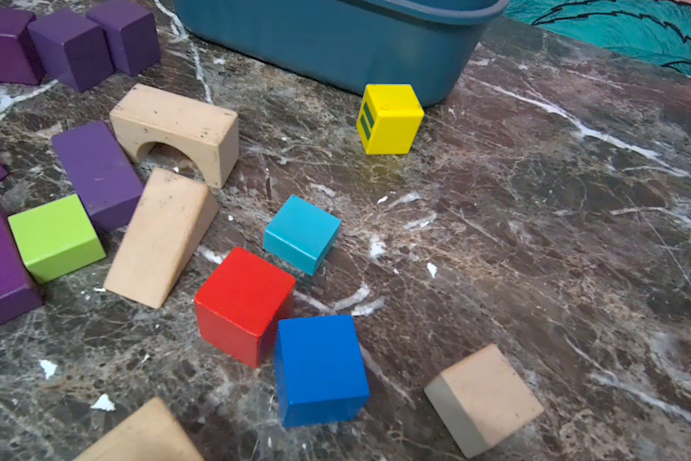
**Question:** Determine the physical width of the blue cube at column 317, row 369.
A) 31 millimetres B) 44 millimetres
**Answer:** A) 31 millimetres

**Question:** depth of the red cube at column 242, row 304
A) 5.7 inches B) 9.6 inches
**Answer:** A) 5.7 inches

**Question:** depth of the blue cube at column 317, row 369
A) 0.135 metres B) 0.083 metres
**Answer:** A) 0.135 metres

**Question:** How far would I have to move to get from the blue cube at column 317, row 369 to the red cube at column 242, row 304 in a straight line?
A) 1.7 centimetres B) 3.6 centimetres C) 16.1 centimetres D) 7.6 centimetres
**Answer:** B) 3.6 centimetres

